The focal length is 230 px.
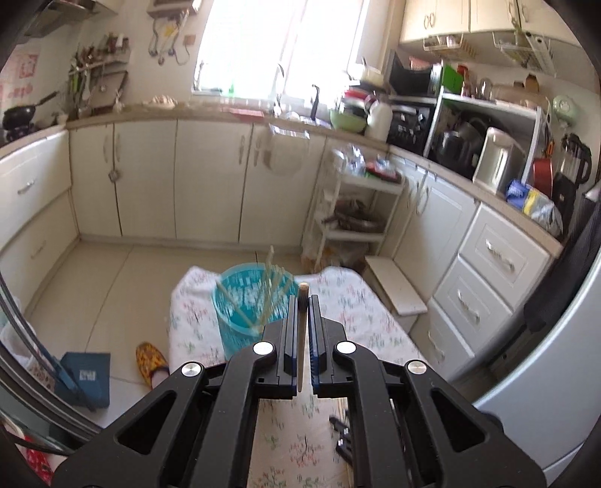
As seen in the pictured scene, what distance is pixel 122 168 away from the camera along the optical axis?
89.0 cm

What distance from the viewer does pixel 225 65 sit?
46.16 inches

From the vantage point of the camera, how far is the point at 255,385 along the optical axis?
0.065m

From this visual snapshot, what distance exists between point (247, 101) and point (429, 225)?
1.345 m

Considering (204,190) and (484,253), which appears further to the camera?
(204,190)

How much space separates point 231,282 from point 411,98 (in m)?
1.492

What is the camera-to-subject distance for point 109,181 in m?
0.897

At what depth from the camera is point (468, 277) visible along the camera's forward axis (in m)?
0.680

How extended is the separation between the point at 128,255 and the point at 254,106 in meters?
1.236

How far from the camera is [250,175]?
1101 millimetres

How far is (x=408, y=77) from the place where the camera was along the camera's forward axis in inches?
46.33

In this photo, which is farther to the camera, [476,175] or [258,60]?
[258,60]

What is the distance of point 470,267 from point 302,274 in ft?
2.835

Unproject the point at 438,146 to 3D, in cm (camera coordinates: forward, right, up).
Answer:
(100.2, 75.3, 52.2)

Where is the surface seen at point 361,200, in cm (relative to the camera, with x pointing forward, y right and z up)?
(116.1, 32.7, 22.5)

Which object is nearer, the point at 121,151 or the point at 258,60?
the point at 121,151

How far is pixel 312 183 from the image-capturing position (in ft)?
3.908
